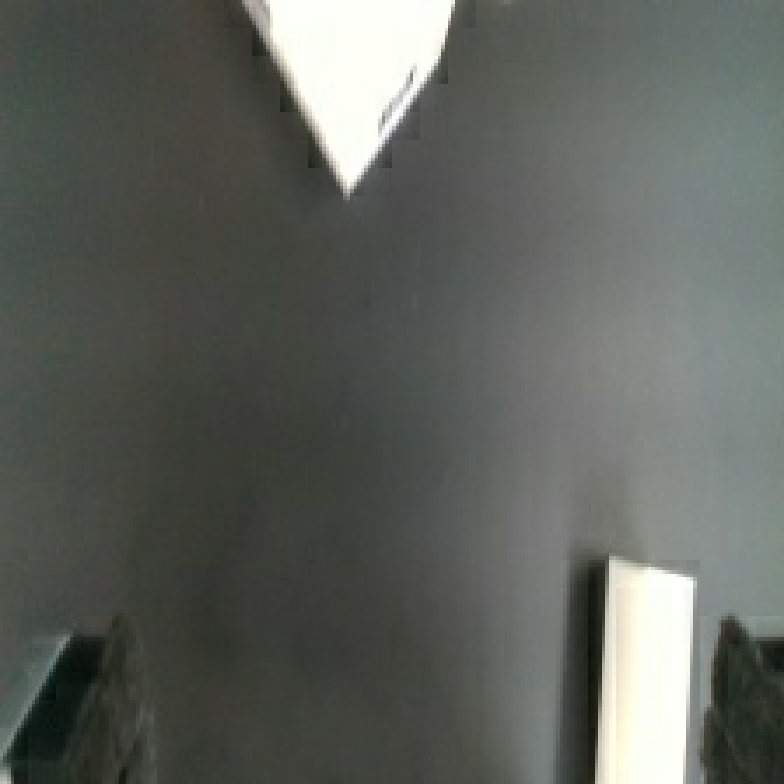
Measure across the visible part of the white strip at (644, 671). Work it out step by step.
Physical size ≈ 3.4 cm
Edges: (599, 669), (687, 674)
Size in the image = sqrt((687 - 599)^2 + (674 - 669)^2) = 88 px
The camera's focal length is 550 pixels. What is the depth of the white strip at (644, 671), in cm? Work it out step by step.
Distance = focal length * physical size / size in the image = 550 * 3.4 / 88 = 21.2 cm
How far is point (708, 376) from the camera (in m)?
0.26
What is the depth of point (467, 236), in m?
0.25
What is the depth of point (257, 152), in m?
0.24
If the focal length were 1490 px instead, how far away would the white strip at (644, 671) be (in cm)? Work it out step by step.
Distance = focal length * physical size / size in the image = 1490 * 3.4 / 88 = 57.6 cm
